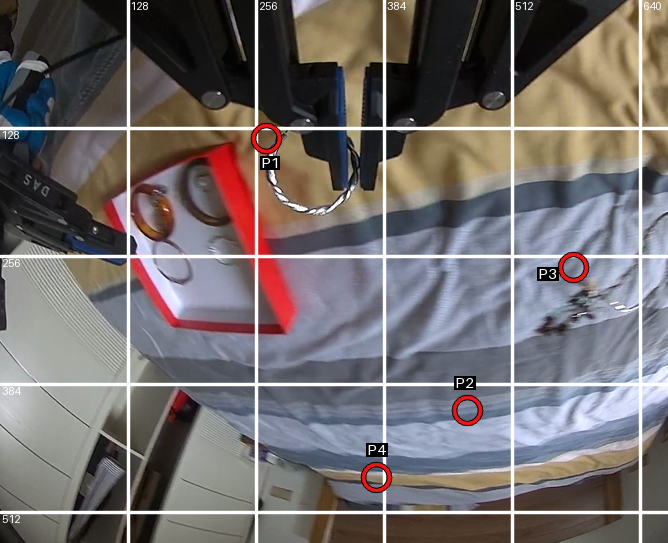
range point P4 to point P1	135.0 cm
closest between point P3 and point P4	point P3
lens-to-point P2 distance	43.8 cm
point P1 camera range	20.5 cm
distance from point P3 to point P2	34.4 cm
